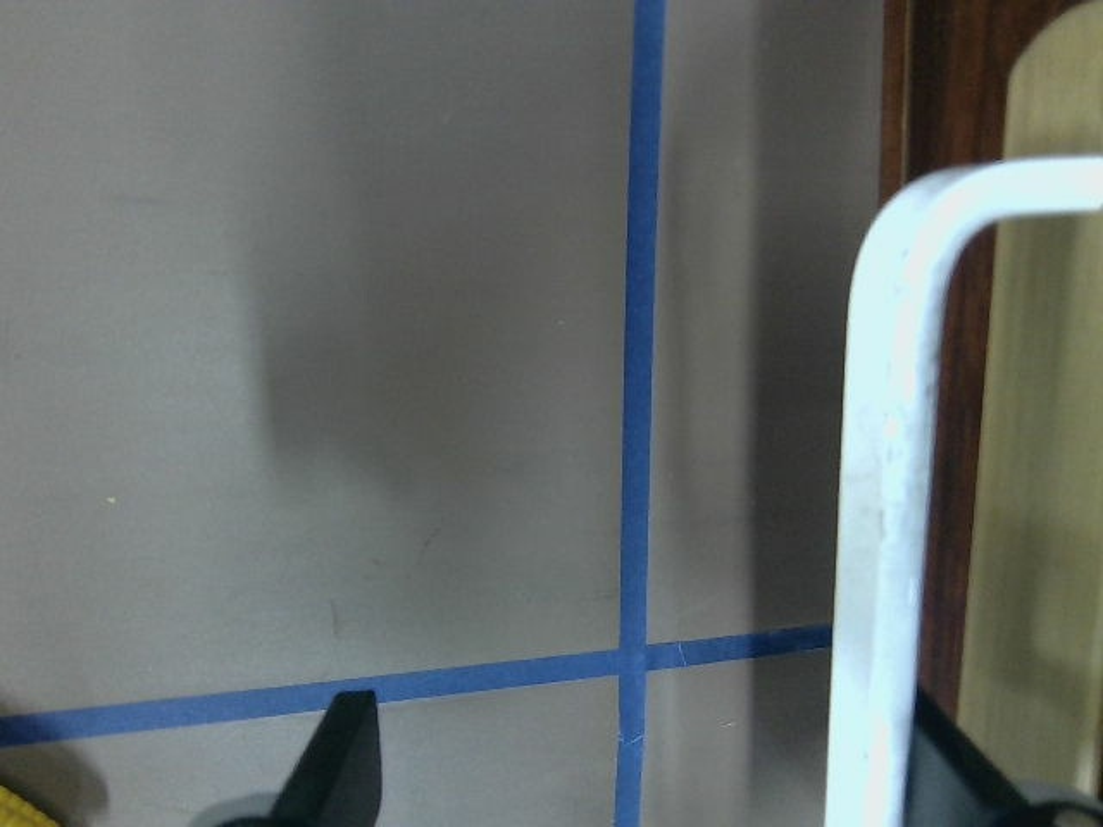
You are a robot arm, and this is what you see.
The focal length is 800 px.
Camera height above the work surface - 24.8 cm
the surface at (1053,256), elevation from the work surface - 11.4 cm
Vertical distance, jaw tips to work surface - 11.0 cm
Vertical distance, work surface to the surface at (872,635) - 13.9 cm
